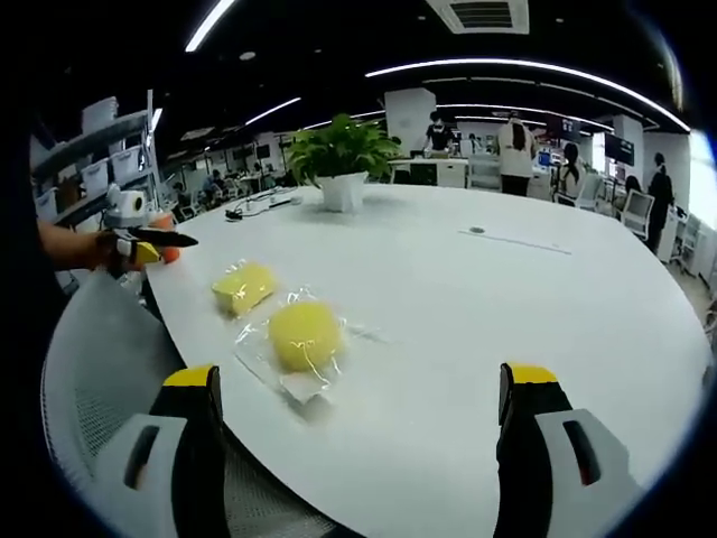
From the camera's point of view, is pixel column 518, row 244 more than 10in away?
yes
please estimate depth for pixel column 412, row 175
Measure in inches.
Approximately 131.5in.
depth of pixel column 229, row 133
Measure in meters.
Looks like 4.885m.
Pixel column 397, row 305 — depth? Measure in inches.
Somewhere near 12.7in.
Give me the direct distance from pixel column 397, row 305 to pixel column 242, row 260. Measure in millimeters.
Approximately 405mm.
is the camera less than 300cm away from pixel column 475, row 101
no
